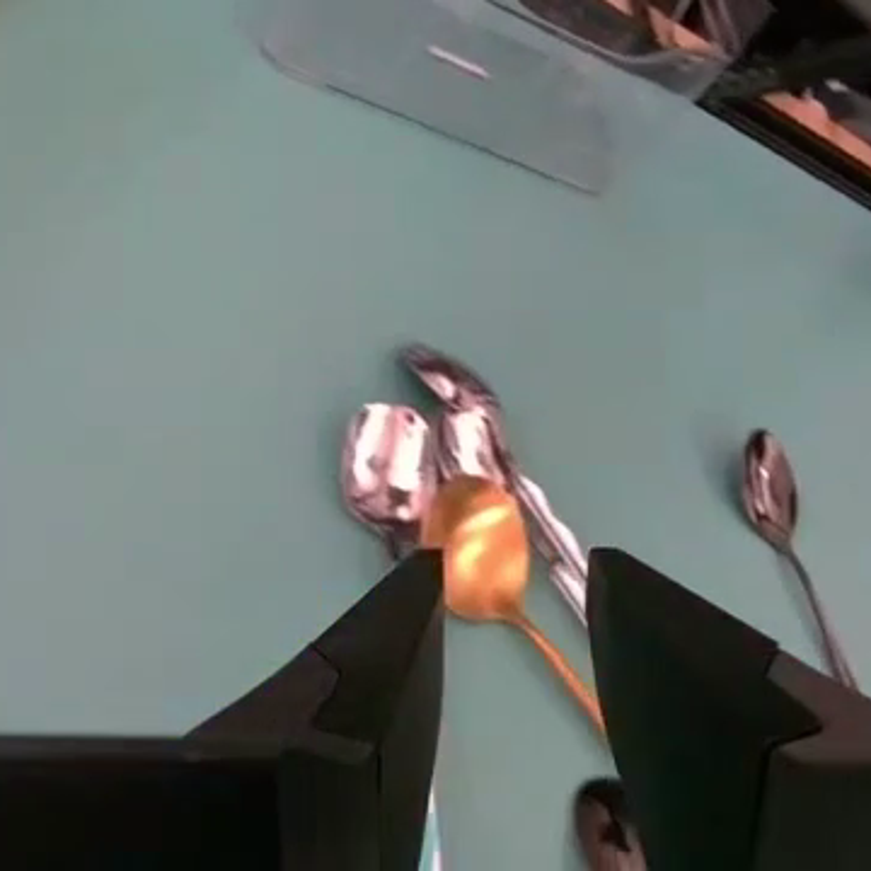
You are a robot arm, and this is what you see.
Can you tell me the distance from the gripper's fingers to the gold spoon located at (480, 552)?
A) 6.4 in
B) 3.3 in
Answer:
A
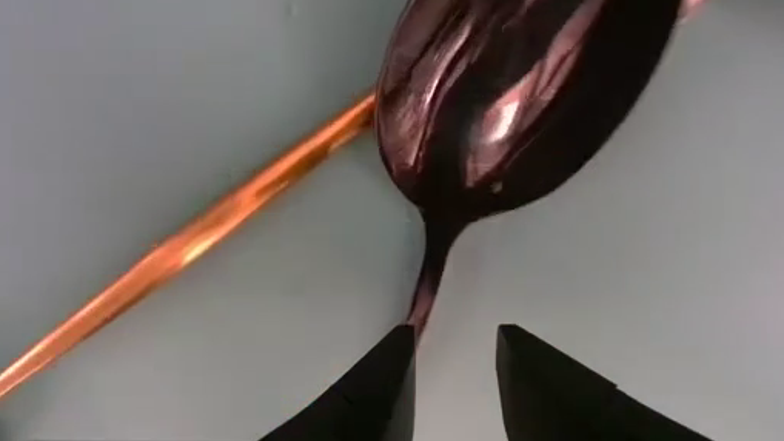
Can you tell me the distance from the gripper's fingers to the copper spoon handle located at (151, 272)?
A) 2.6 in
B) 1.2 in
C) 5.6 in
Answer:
A
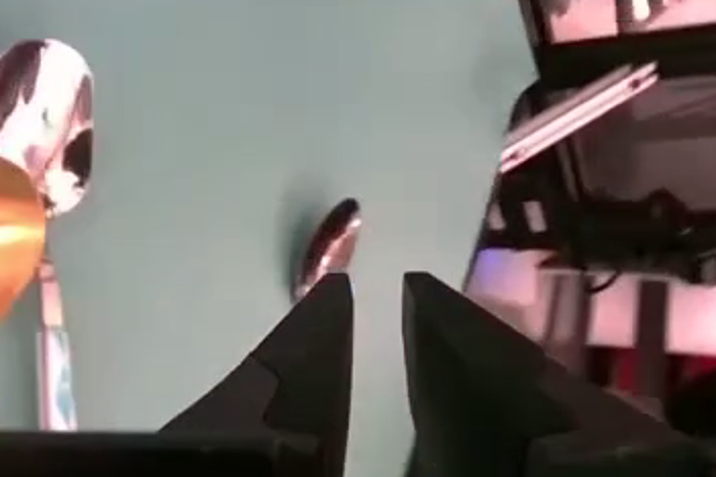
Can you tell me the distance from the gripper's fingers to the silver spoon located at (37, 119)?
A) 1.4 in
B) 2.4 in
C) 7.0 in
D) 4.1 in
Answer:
D
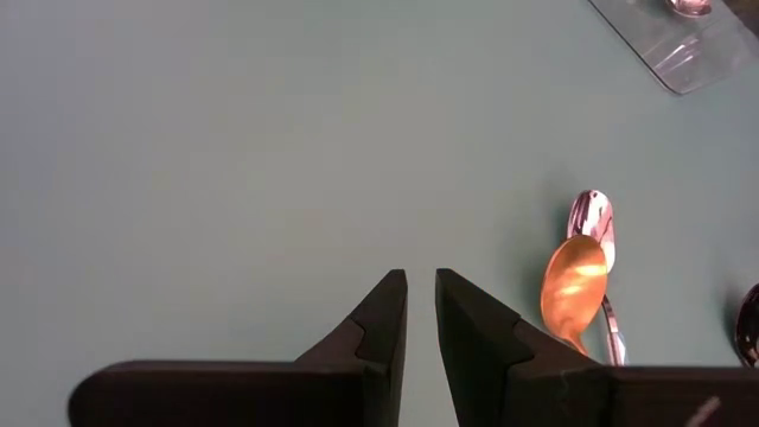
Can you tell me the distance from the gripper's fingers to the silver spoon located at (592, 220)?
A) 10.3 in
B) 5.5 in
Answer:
B
